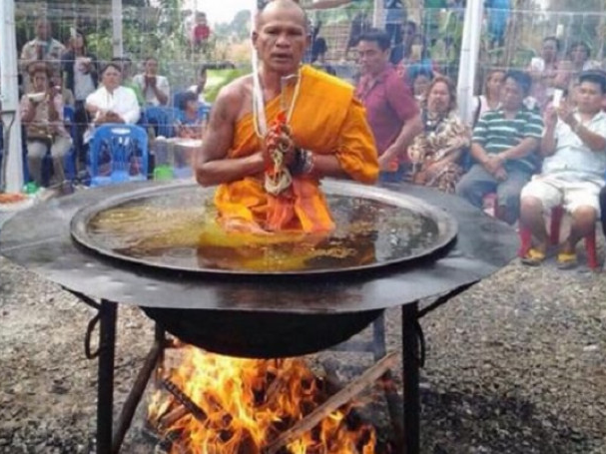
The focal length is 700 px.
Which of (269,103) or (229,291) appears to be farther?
(269,103)

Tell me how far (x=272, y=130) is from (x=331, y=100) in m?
0.39

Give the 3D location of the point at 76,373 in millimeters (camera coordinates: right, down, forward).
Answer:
(-1362, 882, 4168)

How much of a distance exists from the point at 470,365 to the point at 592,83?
397 cm

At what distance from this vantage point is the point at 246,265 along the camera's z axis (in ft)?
8.31

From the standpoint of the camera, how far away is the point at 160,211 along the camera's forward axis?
3430 millimetres

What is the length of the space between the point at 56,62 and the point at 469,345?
7002 millimetres

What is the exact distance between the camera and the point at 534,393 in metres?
4.08

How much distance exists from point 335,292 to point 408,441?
90 centimetres

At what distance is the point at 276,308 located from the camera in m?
2.04

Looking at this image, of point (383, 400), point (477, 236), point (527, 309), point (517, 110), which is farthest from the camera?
point (517, 110)

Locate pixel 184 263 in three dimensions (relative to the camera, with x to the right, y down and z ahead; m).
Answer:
(-0.43, 0.13, 2.53)

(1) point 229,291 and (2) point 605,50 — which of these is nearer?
(1) point 229,291

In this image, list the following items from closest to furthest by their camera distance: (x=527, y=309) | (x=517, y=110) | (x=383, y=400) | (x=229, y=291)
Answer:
(x=229, y=291), (x=383, y=400), (x=527, y=309), (x=517, y=110)

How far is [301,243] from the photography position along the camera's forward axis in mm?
2888

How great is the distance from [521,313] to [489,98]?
3.13m

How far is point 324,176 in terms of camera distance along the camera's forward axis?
320 cm

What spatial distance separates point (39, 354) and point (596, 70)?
679 centimetres

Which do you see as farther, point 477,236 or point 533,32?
point 533,32

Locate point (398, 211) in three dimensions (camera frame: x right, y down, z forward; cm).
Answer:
(48, -8, 351)

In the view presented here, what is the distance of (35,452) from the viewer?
330 cm

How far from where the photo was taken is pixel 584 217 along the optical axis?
6785mm

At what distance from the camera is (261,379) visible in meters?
3.49
